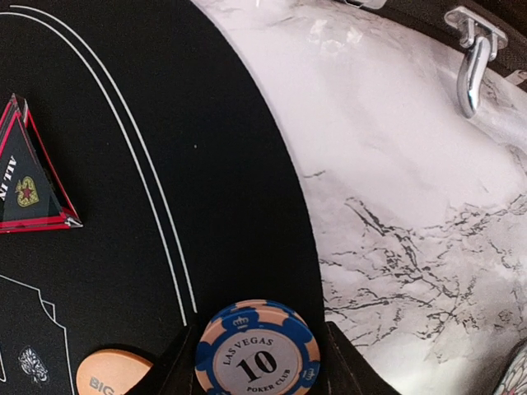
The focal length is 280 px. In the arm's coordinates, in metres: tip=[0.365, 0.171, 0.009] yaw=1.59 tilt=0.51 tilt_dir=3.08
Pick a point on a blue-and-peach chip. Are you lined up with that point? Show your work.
Blue-and-peach chip: pixel (257, 353)
Spot straight below the gripper: (259, 339)
Error right in the picture ≈ -0.001 m
Error up in the picture ≈ 0.003 m
Picture right, in the arm's axes = (cos(yaw), sin(yaw)) = (cos(1.59), sin(1.59)) = (-0.019, 1.000)
Picture up, in the arm's axes = (-sin(yaw), cos(yaw)) = (-1.000, -0.019)
Move = error right × picture right + error up × picture up = -0.001 × (-0.019, 1.000) + 0.003 × (-1.000, -0.019) = (-0.003, -0.001) m
Goal = tip + move = (0.365, 0.171) + (-0.003, -0.001) = (0.362, 0.170) m
Distance to move = √((-0.003)² + (-0.001)²) = 0.003 m
Lined up (within 0.02 m)? 0.003 < 0.02, so yes
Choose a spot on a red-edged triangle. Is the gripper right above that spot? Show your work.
Red-edged triangle: pixel (28, 177)
Spot straight below the gripper: (259, 339)
Error right in the picture ≈ -0.093 m
Error up in the picture ≈ 0.059 m
Picture right, in the arm's axes = (cos(yaw), sin(yaw)) = (cos(1.59), sin(1.59)) = (-0.019, 1.000)
Picture up, in the arm's axes = (-sin(yaw), cos(yaw)) = (-1.000, -0.019)
Move = error right × picture right + error up × picture up = -0.093 × (-0.019, 1.000) + 0.059 × (-1.000, -0.019) = (-0.057, -0.094) m
Goal = tip + move = (0.365, 0.171) + (-0.057, -0.094) = (0.308, 0.077) m
Distance to move = √((-0.057)² + (-0.094)²) = 0.110 m
Lined up (within 0.02 m)? 0.110 ≥ 0.02, so no
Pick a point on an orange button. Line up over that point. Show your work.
Orange button: pixel (111, 371)
Spot straight below the gripper: (259, 339)
Error right in the picture ≈ -0.058 m
Error up in the picture ≈ -0.018 m
Picture right, in the arm's axes = (cos(yaw), sin(yaw)) = (cos(1.59), sin(1.59)) = (-0.019, 1.000)
Picture up, in the arm's axes = (-sin(yaw), cos(yaw)) = (-1.000, -0.019)
Move = error right × picture right + error up × picture up = -0.058 × (-0.019, 1.000) + (-0.018) × (-1.000, -0.019) = (0.019, -0.058) m
Goal = tip + move = (0.365, 0.171) + (0.019, -0.058) = (0.384, 0.113) m
Distance to move = √(0.019² + (-0.058)²) = 0.061 m
Already lined up (within 0.02 m)? 0.061 ≥ 0.02, so no
